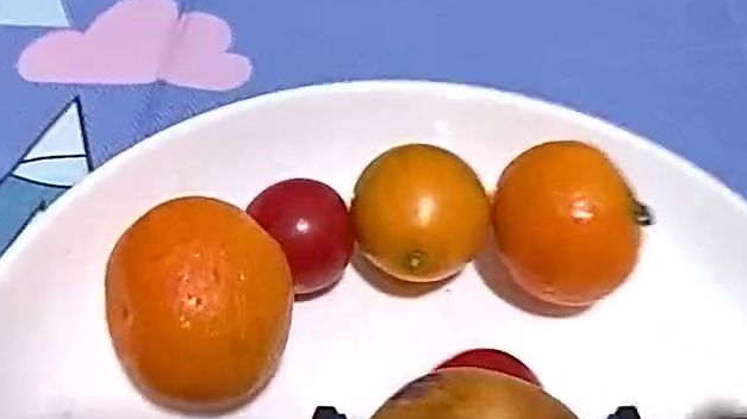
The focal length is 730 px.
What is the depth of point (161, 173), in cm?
18.1
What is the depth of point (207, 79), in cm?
23.6
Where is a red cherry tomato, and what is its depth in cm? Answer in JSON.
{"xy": [303, 212], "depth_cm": 18.1}
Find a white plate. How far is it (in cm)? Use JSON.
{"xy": [726, 308], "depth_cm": 21.9}
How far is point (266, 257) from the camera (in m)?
0.155
